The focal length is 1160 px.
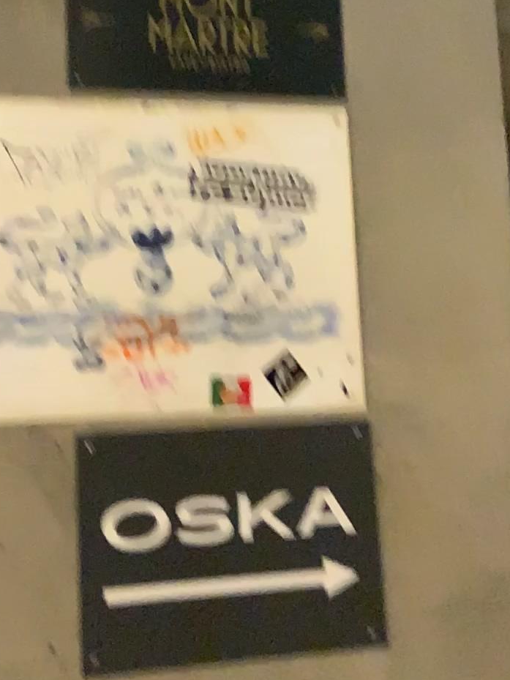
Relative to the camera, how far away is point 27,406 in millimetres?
1994

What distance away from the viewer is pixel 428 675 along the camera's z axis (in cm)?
224

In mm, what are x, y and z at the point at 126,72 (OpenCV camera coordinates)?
(-233, -489, 2083)

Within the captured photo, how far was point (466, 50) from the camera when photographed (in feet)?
7.67

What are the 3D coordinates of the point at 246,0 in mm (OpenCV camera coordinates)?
(-12, -646, 2173)

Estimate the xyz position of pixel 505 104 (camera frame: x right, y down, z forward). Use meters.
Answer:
(0.52, -0.49, 2.45)

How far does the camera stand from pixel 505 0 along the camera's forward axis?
2.49m

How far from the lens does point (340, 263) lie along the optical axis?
7.26ft

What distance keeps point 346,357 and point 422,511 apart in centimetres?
32

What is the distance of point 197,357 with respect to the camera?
6.92 ft

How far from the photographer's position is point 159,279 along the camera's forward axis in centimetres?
209

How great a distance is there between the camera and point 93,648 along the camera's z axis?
2019mm

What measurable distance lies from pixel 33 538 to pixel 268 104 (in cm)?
90

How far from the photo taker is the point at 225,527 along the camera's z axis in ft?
6.93
